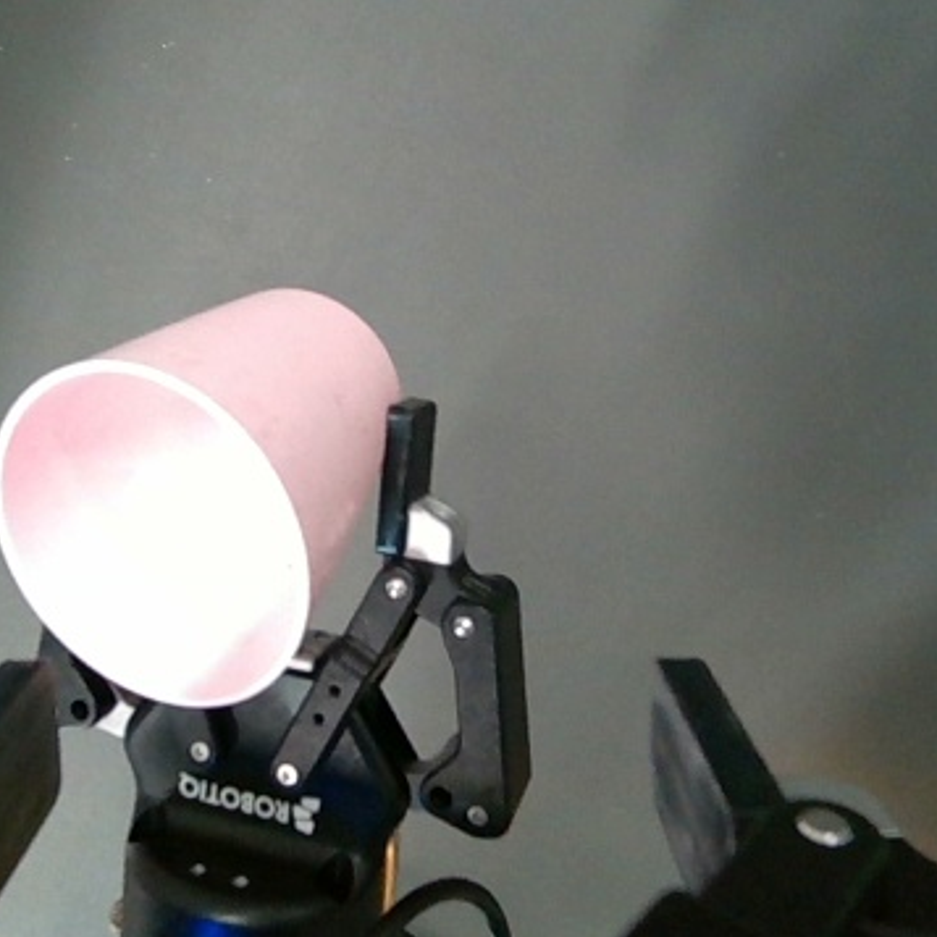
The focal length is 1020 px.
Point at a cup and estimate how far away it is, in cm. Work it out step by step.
Pixel: (190, 518)
Edges: (86, 664), (269, 292)
Span in the image = √((269 − 86)² + (664 − 292)²) = 415 px
Actual span ≈ 11.3 cm
Distance from the camera = focal length × actual span / span in the image = 1020 × 11.3 / 415 = 27.8 cm
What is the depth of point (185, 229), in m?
0.630
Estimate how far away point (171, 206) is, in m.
0.625
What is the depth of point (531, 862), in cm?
80.2
